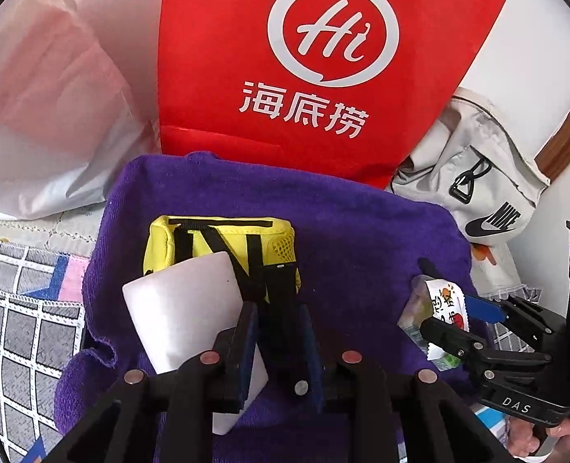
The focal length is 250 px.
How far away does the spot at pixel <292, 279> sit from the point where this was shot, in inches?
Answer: 6.0 in.
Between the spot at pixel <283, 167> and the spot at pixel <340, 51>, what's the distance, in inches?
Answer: 4.1 in.
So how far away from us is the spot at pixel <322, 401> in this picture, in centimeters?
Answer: 6.2 cm.
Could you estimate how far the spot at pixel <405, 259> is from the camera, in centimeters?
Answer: 23.4 cm.
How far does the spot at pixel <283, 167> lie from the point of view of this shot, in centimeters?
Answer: 20.3 cm.
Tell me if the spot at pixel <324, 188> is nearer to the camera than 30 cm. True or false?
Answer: True.
